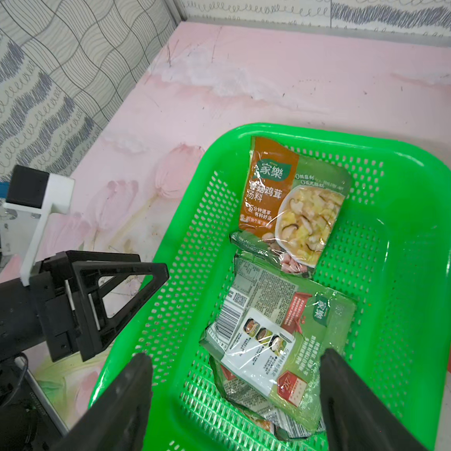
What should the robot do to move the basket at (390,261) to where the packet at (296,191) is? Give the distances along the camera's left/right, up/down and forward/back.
0.098 m to the left; 0.077 m up; 0.035 m forward.
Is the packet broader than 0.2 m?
No.
